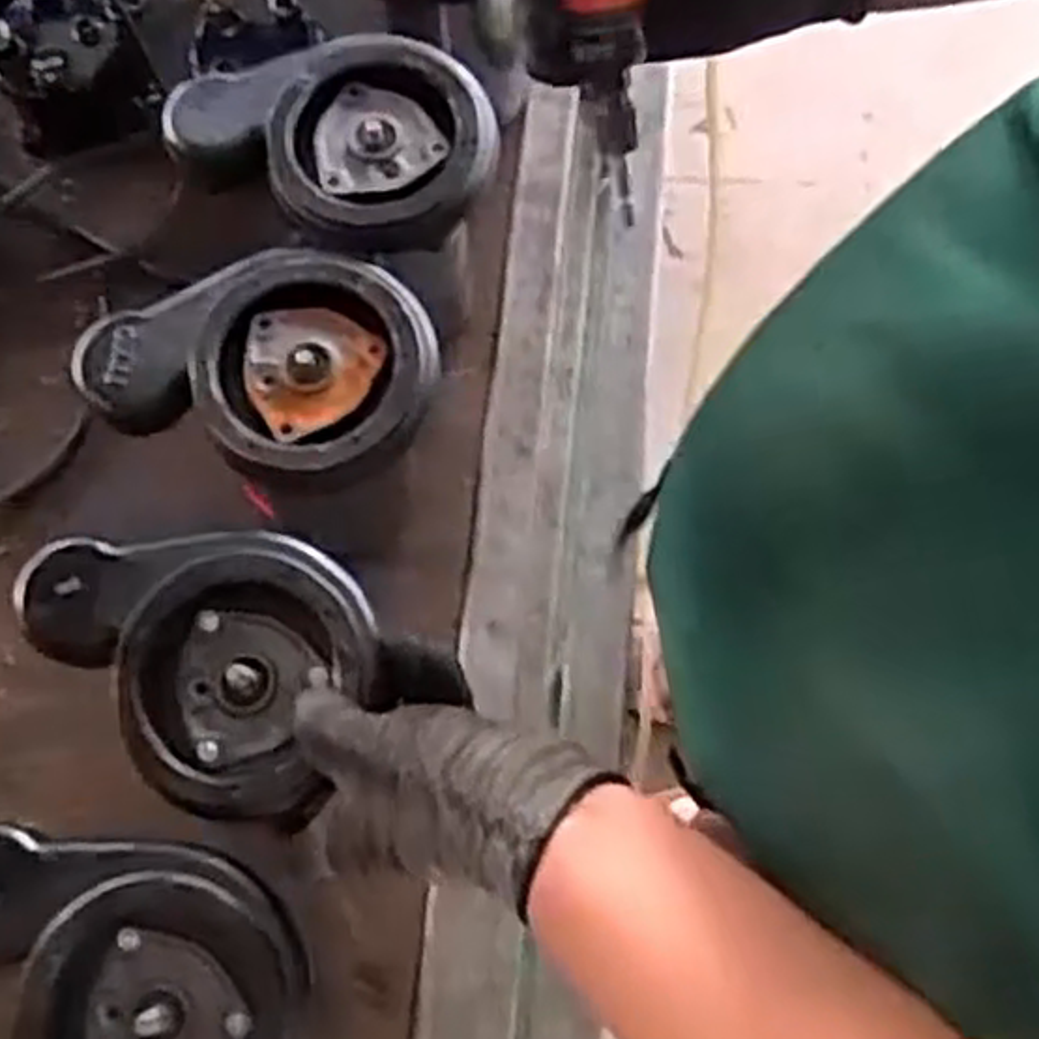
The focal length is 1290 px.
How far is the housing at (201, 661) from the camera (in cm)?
57.3
